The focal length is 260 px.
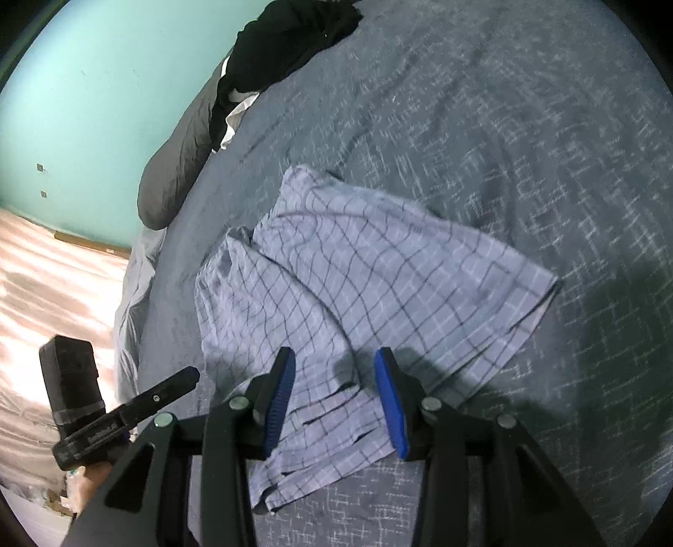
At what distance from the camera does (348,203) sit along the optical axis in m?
0.159

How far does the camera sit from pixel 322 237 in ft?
0.607

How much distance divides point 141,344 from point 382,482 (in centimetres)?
119.8

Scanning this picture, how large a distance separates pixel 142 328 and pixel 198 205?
2.372 ft

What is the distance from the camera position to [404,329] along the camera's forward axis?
0.424 ft

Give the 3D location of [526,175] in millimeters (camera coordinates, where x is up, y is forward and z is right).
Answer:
(59, 96, 98)

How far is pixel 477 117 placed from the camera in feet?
0.396

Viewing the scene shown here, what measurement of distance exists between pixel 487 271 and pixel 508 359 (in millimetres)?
40

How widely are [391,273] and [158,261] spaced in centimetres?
132.5

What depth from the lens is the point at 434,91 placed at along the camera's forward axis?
14.9cm

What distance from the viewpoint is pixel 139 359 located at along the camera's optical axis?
86.9 centimetres

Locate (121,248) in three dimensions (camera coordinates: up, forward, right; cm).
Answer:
(33.0, 155.6, -172.2)

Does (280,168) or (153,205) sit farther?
(153,205)

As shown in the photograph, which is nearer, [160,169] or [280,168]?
[280,168]

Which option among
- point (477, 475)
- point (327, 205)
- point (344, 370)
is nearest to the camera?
point (477, 475)

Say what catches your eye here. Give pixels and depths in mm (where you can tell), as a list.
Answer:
- pale floor (50,286)
- teal wall (105,105)
- garment (378,286): 146 mm

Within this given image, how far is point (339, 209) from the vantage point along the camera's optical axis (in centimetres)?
16.5

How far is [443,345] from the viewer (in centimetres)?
11.3
